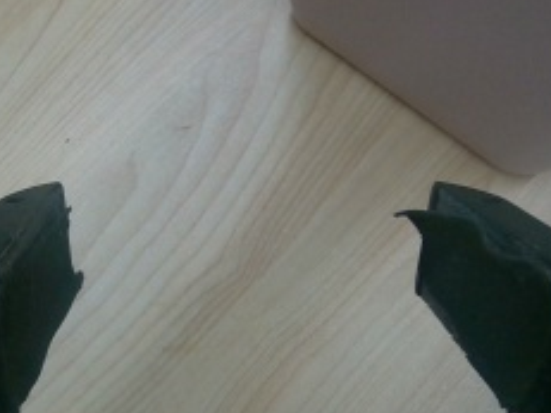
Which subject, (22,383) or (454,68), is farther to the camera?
(454,68)

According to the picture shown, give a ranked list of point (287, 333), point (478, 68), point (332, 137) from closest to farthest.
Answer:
point (478, 68), point (287, 333), point (332, 137)

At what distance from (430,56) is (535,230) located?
13.9 cm

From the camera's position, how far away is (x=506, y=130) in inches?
8.55

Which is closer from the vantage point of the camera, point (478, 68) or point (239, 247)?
point (478, 68)

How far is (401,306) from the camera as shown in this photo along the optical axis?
22.9cm

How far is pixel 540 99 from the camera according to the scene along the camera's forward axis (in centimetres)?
19.3

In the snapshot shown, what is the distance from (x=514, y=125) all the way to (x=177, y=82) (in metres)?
0.148

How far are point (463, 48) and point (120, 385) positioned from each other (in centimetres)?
18.9

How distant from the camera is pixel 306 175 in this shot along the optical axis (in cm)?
24.3

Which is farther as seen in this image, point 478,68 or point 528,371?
point 478,68

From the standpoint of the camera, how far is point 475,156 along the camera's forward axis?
0.248m

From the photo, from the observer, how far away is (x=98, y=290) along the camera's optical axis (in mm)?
224

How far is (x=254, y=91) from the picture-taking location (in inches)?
10.01

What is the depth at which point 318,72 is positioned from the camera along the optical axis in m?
0.258

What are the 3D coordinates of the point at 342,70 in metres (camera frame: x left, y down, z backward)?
(-0.031, -0.065, -0.259)

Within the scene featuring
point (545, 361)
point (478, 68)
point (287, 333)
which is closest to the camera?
point (545, 361)

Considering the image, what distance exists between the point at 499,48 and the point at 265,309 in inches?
5.17

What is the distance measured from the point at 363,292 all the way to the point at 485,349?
0.457 feet

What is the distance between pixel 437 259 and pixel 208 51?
0.189m

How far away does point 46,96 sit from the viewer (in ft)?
0.819

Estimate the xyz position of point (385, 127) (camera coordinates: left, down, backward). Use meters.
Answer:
(-0.050, -0.036, -0.251)

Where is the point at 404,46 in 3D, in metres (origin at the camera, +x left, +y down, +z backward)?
(-0.051, -0.064, -0.218)
